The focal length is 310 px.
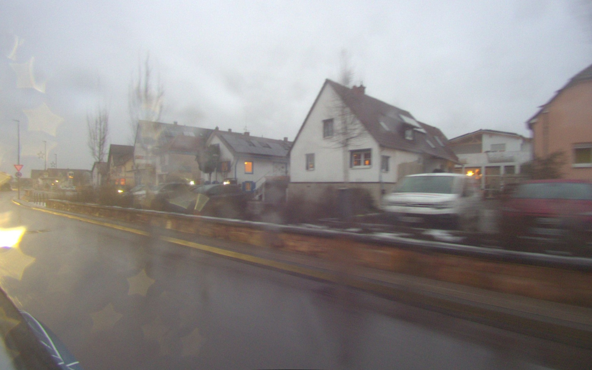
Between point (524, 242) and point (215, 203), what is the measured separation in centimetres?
751

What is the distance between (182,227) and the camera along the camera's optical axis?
9016 millimetres

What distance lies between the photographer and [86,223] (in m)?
12.3

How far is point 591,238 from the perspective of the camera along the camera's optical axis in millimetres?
4239

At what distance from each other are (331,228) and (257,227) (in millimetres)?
1658

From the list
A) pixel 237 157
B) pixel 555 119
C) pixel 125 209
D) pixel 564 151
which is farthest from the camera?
pixel 237 157

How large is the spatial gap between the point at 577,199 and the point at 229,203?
24.9 feet

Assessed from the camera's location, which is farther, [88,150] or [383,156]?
[383,156]

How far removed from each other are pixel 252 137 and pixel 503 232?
123ft

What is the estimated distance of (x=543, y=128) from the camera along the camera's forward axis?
1647 centimetres

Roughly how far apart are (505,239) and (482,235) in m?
0.30

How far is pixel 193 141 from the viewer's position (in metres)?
49.0

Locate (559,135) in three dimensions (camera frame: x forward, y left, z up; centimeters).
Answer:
(1607, -1400, 247)

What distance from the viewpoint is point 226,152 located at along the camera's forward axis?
35094 mm

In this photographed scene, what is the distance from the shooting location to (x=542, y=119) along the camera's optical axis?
650 inches

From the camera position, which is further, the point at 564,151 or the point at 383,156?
the point at 383,156

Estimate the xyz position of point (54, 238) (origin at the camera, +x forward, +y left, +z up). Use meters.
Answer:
(9.00, 6.93, -1.54)

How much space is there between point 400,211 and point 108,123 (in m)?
16.7

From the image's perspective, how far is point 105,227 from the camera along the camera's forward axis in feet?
36.4

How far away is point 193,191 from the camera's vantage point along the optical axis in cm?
1070

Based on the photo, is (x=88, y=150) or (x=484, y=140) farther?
(x=484, y=140)

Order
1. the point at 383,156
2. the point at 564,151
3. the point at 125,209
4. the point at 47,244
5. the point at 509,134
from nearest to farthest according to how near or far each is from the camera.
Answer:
the point at 47,244
the point at 125,209
the point at 564,151
the point at 383,156
the point at 509,134

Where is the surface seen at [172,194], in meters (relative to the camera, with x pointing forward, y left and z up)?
(10.78, 4.17, -0.35)
